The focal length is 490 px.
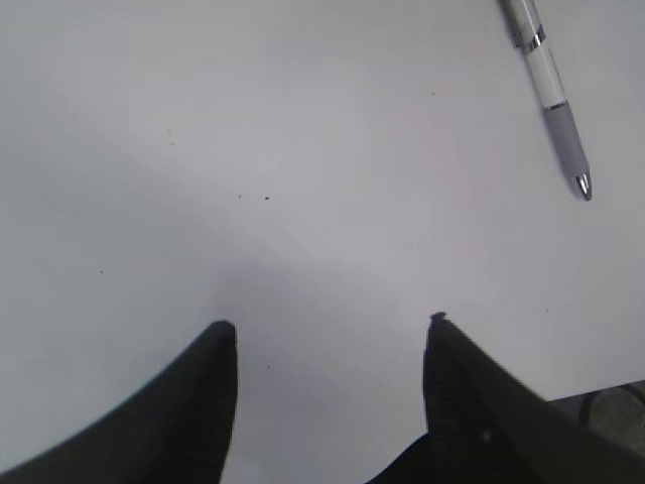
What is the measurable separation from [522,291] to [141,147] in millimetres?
195

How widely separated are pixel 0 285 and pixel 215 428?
5.99 inches

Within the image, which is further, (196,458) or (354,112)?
(354,112)

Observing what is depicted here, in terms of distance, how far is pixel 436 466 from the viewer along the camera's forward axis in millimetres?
249

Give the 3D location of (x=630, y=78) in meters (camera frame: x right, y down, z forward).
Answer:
(0.158, -0.075, 0.256)

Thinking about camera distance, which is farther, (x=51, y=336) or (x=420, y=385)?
(x=420, y=385)

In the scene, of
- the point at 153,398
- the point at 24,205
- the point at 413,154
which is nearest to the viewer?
the point at 153,398

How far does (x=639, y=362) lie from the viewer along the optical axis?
0.888 ft

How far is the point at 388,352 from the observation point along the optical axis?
24.0cm

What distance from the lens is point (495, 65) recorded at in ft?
0.792

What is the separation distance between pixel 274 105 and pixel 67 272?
113mm

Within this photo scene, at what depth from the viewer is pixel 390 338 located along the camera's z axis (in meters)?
0.240

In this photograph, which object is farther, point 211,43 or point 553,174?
point 553,174

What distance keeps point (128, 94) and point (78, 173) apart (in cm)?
3.9

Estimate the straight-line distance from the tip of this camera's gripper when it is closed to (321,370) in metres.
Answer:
0.119

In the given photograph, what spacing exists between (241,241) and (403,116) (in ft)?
0.313

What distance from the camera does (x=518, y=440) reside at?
72 mm

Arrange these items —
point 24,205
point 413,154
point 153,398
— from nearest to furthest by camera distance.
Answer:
point 153,398, point 24,205, point 413,154

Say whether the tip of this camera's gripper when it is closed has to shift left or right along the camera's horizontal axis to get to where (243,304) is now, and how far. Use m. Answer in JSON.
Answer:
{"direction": "left", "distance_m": 0.038}

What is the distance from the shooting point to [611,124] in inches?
10.10

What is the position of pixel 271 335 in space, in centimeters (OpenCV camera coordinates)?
(-2.3, 5.0, 22.7)

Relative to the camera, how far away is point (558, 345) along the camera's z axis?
26.0cm

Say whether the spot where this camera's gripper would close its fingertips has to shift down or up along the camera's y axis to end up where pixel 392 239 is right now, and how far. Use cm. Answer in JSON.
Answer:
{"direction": "up", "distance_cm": 2.5}

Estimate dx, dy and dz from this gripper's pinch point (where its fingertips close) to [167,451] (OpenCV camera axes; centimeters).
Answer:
(-2.4, 0.0, -5.0)

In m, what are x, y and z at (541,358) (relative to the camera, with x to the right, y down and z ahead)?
(0.113, 0.069, 0.258)

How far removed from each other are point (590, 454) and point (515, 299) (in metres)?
0.195

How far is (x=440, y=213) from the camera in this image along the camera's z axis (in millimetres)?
241
